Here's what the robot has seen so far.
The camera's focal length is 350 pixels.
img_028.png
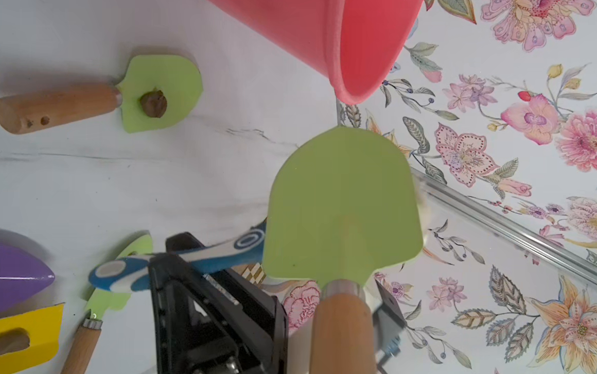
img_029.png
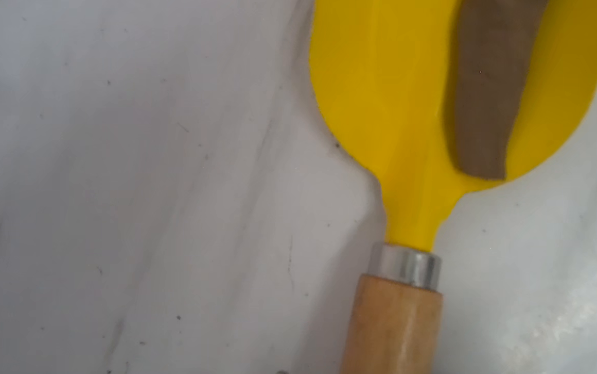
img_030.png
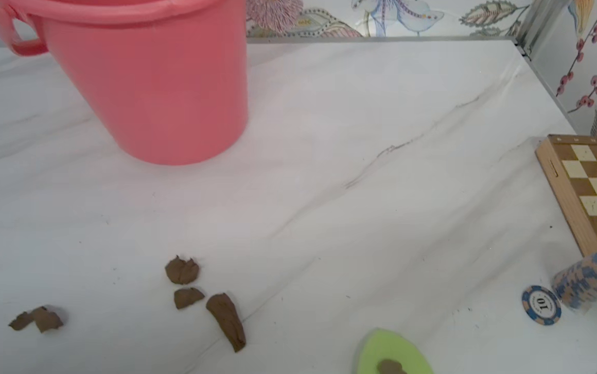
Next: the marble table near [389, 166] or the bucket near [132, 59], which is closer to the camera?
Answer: The bucket.
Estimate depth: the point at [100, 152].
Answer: 42.9cm.
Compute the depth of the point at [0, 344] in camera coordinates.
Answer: 30.8cm.
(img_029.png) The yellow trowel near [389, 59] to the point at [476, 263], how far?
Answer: 5.5cm.
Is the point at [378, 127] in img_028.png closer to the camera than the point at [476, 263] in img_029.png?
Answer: Nope.
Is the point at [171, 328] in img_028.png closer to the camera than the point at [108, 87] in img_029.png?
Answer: Nope.
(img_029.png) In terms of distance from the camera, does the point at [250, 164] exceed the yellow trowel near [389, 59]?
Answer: Yep.
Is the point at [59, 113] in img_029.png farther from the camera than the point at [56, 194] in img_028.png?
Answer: Nope.
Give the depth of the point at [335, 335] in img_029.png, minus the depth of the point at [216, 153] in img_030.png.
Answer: -32.8cm.
